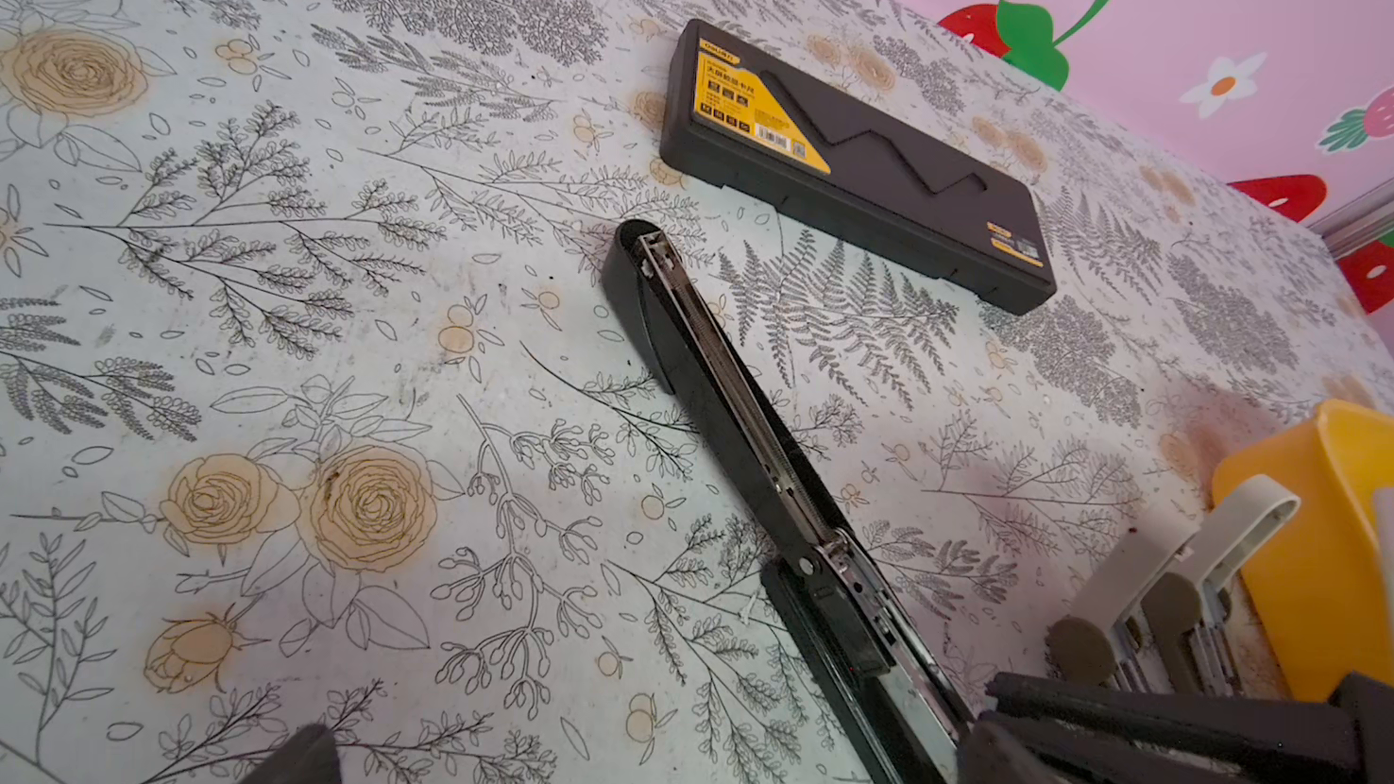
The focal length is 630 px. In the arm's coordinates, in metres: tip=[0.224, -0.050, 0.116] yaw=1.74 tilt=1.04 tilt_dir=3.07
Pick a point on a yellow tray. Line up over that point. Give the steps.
Yellow tray: at (1313, 578)
Going straight down, the gripper lands at: (504, 779)
Error right in the picture ≈ 0.397 m
Error up in the picture ≈ 0.081 m
Picture right, in the arm's axes = (cos(yaw), sin(yaw)) = (cos(1.74), sin(1.74)) = (-0.168, 0.986)
Picture up, in the arm's axes = (-sin(yaw), cos(yaw)) = (-0.986, -0.168)
Move = error right × picture right + error up × picture up = 0.397 × (-0.168, 0.986) + 0.081 × (-0.986, -0.168) = (-0.147, 0.378) m
Goal = tip + move = (0.224, -0.050) + (-0.147, 0.378) = (0.077, 0.328) m
Length of the move = √((-0.147)² + 0.378²) = 0.406 m
Lined up already (within 0.02 m)? 0.406 ≥ 0.02, so no
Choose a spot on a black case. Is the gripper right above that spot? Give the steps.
Black case: at (916, 200)
Going straight down, the gripper lands at: (504, 779)
Error right in the picture ≈ 0.197 m
Error up in the picture ≈ 0.265 m
Picture right, in the arm's axes = (cos(yaw), sin(yaw)) = (cos(1.74), sin(1.74)) = (-0.168, 0.986)
Picture up, in the arm's axes = (-sin(yaw), cos(yaw)) = (-0.986, -0.168)
Move = error right × picture right + error up × picture up = 0.197 × (-0.168, 0.986) + 0.265 × (-0.986, -0.168) = (-0.294, 0.150) m
Goal = tip + move = (0.224, -0.050) + (-0.294, 0.150) = (-0.070, 0.100) m
Length of the move = √((-0.294)² + 0.150²) = 0.330 m
Lined up (within 0.02 m)? 0.330 ≥ 0.02, so no
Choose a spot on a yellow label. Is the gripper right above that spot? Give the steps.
Yellow label: at (733, 98)
Going straight down, the gripper lands at: (504, 779)
Error right in the picture ≈ 0.081 m
Error up in the picture ≈ 0.285 m
Picture right, in the arm's axes = (cos(yaw), sin(yaw)) = (cos(1.74), sin(1.74)) = (-0.168, 0.986)
Picture up, in the arm's axes = (-sin(yaw), cos(yaw)) = (-0.986, -0.168)
Move = error right × picture right + error up × picture up = 0.081 × (-0.168, 0.986) + 0.285 × (-0.986, -0.168) = (-0.295, 0.032) m
Goal = tip + move = (0.224, -0.050) + (-0.295, 0.032) = (-0.071, -0.018) m
Length of the move = √((-0.295)² + 0.032²) = 0.297 m
Lined up (within 0.02 m)? 0.297 ≥ 0.02, so no
